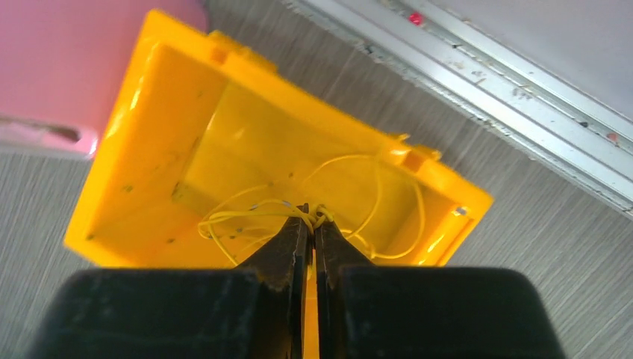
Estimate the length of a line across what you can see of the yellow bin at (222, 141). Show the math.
Actual size ≈ 17.6 cm
Edges: (107, 129), (449, 257)
Apparent size = √((449 − 107)² + (257 − 129)²) = 365 px
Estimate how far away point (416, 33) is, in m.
0.222
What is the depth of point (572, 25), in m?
0.211
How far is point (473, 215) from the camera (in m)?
0.154
